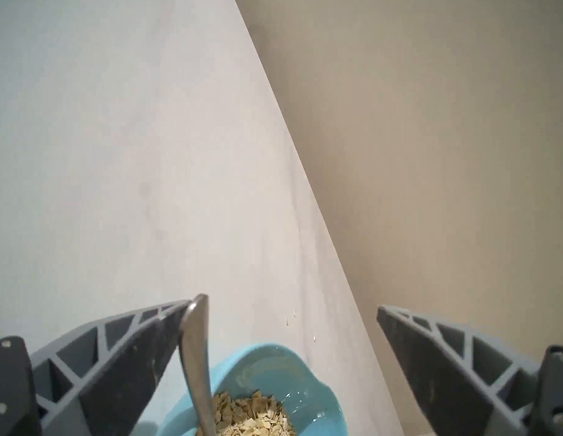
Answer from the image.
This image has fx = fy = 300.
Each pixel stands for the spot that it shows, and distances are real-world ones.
Operator: What distance is there between the spot at pixel (242, 428) and the spot at pixel (424, 132)? Roughly is fine. Reply in plain English.
Robot: Approximately 886 millimetres.
Operator: Need depth of the spot at pixel (404, 75) from the camera. Roughly is fine. Reply in plain English.
Robot: It's about 804 millimetres away.
Operator: Not the pixel distance, the real one: how far is the spot at pixel (309, 9) from the spot at pixel (109, 434)? Roughly is fine. Reply in plain English.
Robot: It comes to 986 millimetres.
Operator: From the viewpoint of this shot, is the spot at pixel (309, 9) under 380 millimetres away?
Robot: No.
Operator: Is the spot at pixel (128, 84) less than 100 millimetres from the camera?
Robot: No.
